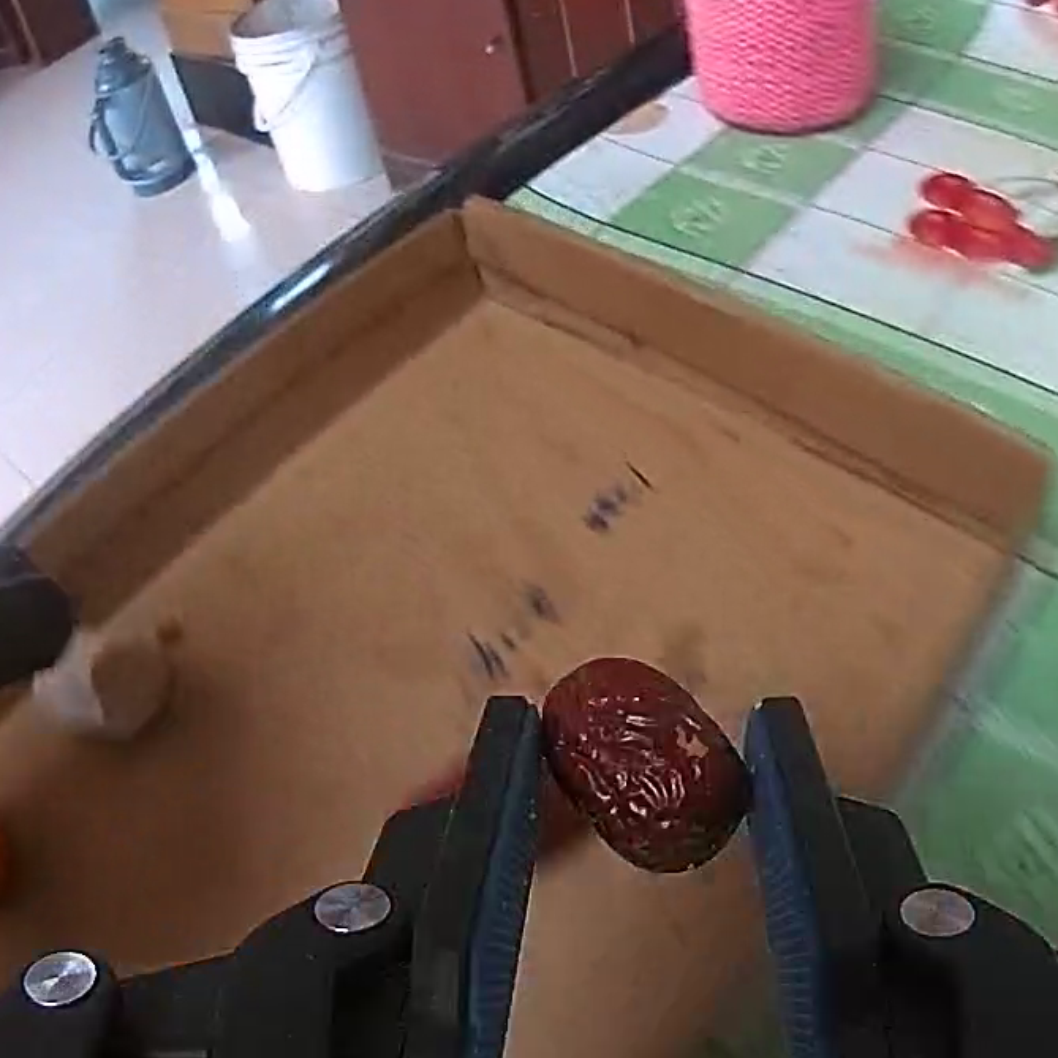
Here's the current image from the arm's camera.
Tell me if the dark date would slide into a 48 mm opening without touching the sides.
Yep.
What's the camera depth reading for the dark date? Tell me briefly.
It's about 112 mm away.
